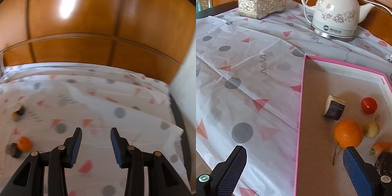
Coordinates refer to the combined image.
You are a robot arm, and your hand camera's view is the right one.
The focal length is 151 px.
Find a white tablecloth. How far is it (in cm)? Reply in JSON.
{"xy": [217, 53], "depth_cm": 31.1}
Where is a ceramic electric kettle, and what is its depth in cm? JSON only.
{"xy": [336, 12], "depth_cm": 36.4}
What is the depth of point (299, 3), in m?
0.581
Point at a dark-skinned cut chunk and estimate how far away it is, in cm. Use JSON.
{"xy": [334, 107], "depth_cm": 20.8}
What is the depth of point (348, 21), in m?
0.379
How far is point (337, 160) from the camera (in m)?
0.188
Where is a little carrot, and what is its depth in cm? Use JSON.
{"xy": [381, 147], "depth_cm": 18.5}
